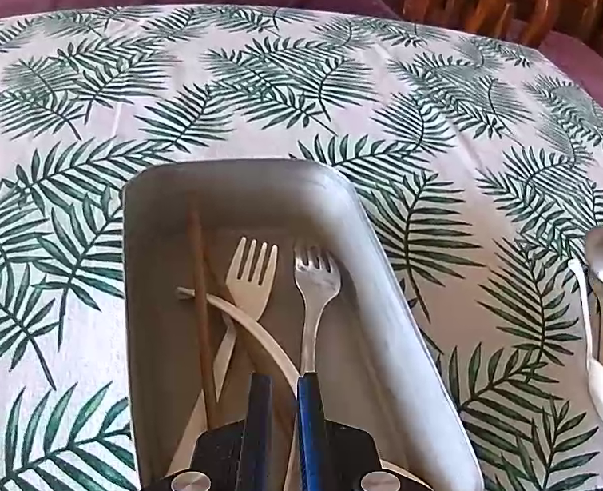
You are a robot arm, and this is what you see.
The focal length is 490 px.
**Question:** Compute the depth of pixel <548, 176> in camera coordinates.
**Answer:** 43.5 centimetres

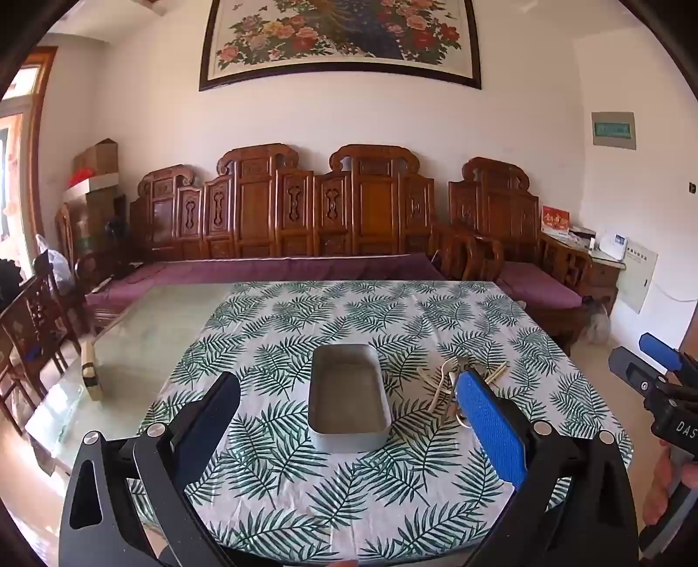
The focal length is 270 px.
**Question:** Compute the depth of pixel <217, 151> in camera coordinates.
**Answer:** 137.9 centimetres

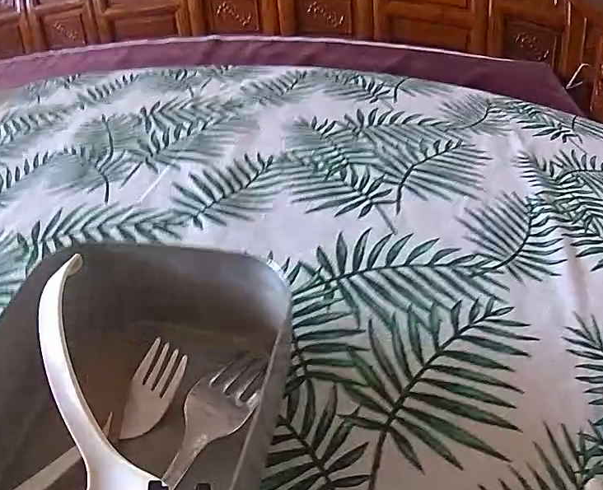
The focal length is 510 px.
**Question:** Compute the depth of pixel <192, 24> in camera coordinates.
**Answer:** 119.8 centimetres

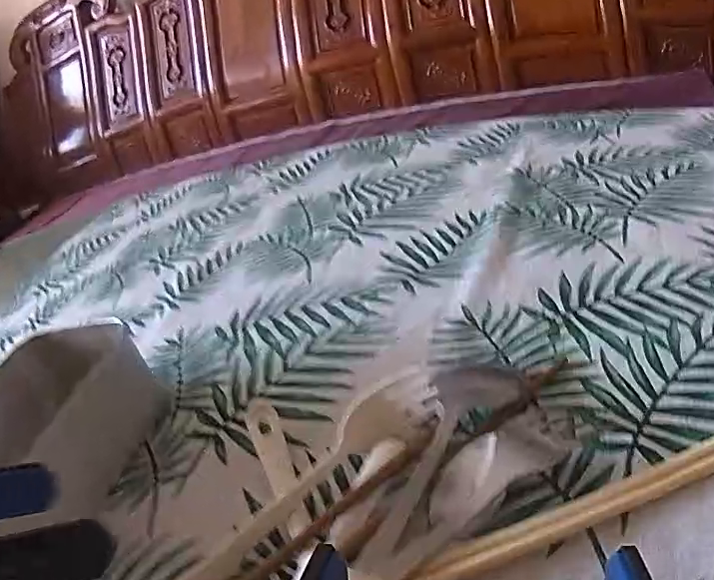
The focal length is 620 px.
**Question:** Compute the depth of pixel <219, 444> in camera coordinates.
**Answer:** 30.4 centimetres

